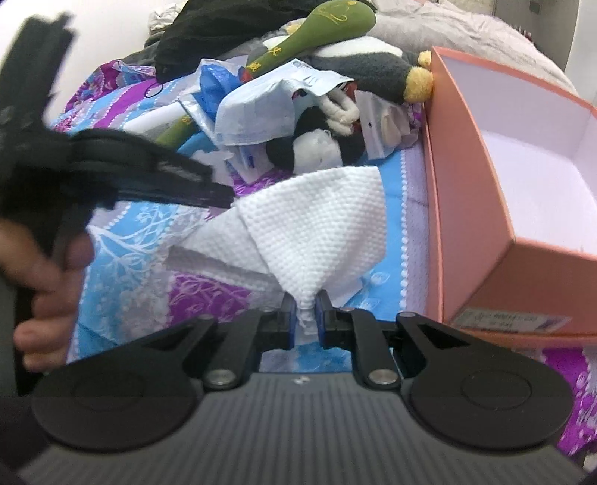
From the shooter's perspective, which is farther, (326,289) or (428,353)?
(326,289)

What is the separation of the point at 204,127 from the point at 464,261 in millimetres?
285

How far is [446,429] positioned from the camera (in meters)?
0.036

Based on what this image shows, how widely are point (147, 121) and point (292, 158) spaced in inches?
9.96

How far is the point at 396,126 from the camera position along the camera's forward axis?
306mm

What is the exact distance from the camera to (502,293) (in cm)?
11.4

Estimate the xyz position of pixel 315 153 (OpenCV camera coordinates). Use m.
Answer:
(0.012, -0.079, 0.274)

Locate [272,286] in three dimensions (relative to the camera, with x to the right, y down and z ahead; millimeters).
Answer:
(-17, 30, 148)

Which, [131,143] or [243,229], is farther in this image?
[243,229]

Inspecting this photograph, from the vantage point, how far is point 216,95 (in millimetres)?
274

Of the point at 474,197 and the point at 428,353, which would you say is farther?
the point at 474,197

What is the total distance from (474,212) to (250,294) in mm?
165

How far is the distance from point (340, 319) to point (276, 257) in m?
0.051

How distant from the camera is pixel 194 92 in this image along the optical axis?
0.275 m

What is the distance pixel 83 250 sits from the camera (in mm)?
111

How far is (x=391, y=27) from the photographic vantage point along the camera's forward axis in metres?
0.478

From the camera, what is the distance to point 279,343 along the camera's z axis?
0.092 meters

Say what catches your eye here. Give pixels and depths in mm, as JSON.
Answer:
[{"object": "white textured cloth", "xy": [317, 227], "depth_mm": 143}, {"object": "orange box", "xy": [466, 194], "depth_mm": 153}, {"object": "grey blanket", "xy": [466, 29], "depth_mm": 641}]
